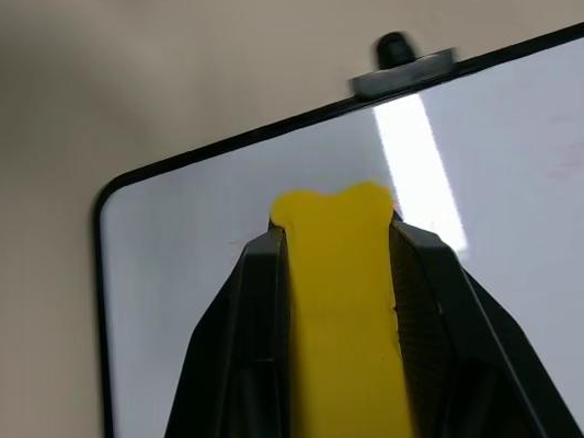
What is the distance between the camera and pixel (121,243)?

Roughly 13.5 centimetres.

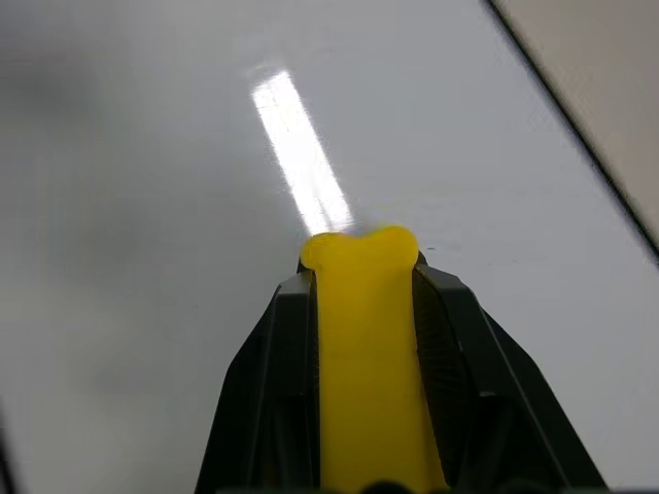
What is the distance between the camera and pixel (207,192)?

Roughly 12.6 centimetres.

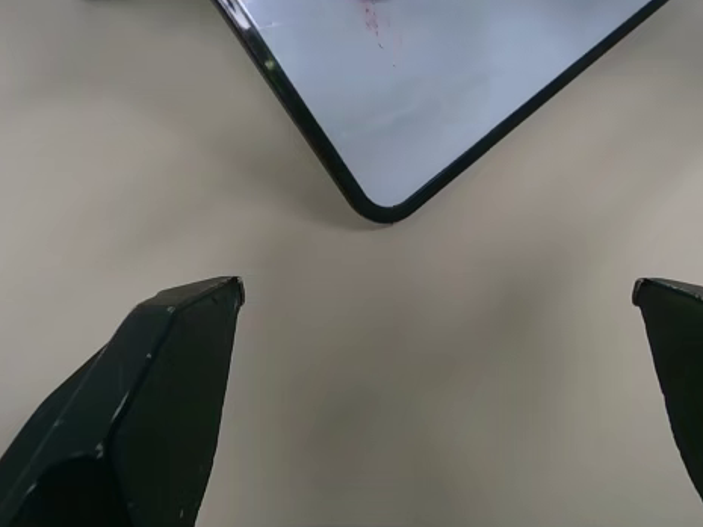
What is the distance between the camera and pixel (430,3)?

Roughly 17.6 centimetres.

